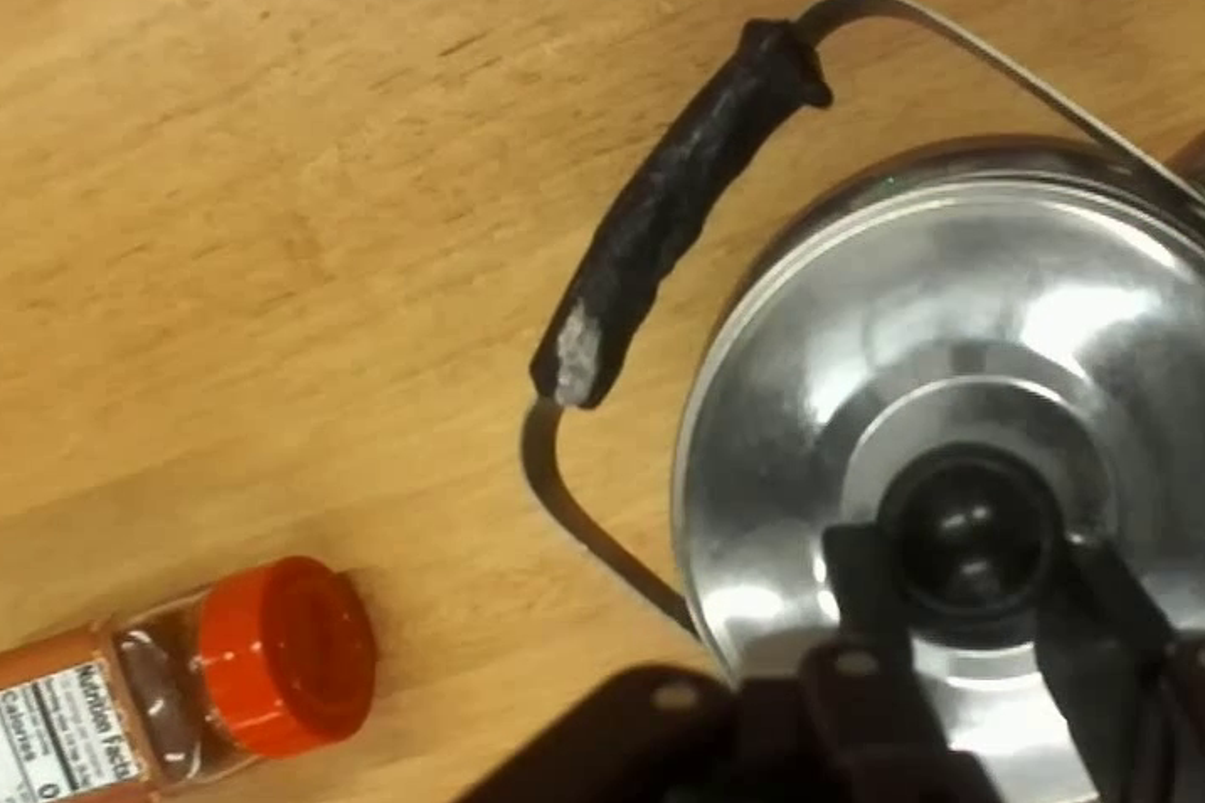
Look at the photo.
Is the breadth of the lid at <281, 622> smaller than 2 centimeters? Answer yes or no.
No.

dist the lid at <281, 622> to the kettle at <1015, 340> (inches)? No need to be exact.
7 inches.

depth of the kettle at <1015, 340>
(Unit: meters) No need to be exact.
0.17 meters.

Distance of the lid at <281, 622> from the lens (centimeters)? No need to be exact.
27 centimeters.

